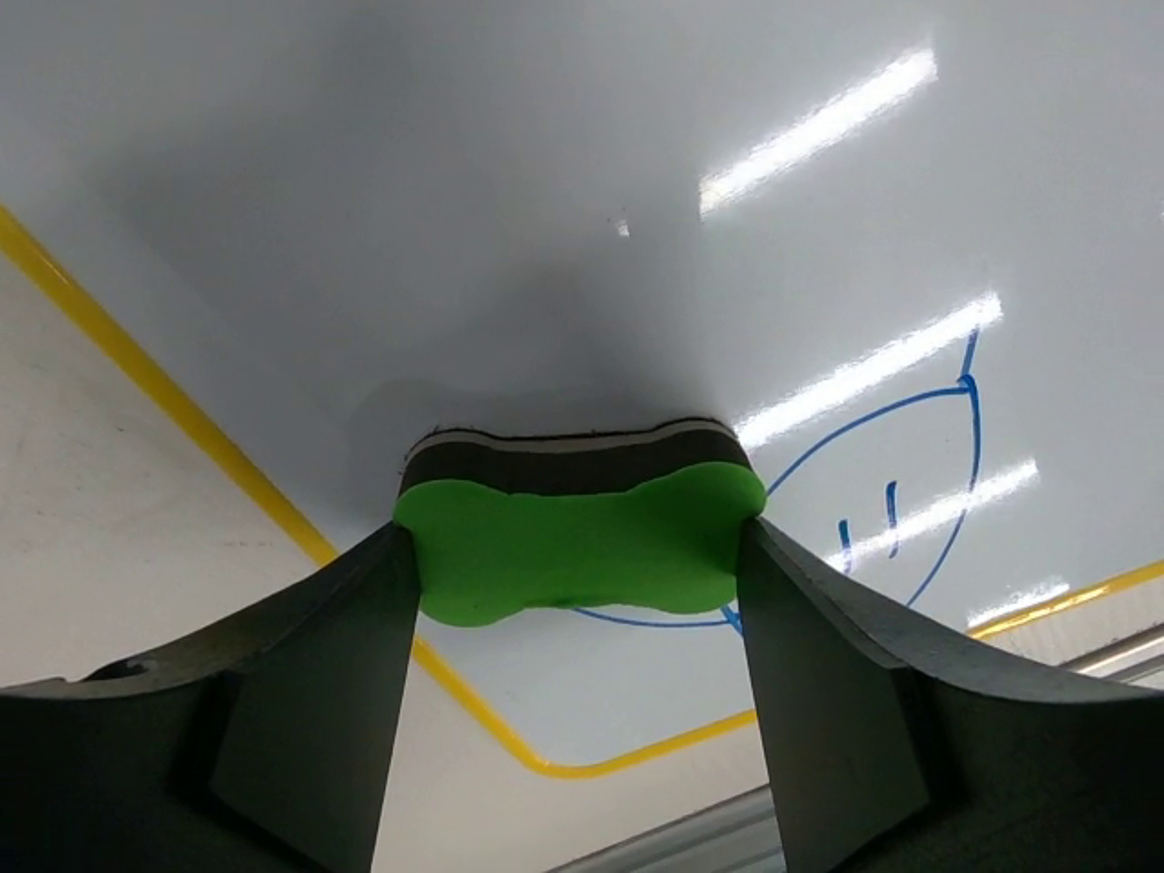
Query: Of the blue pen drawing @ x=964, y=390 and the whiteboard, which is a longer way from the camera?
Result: The blue pen drawing
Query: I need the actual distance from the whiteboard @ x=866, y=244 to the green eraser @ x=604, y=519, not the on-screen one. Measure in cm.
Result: 6.9 cm
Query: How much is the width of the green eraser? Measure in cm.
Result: 3.5 cm
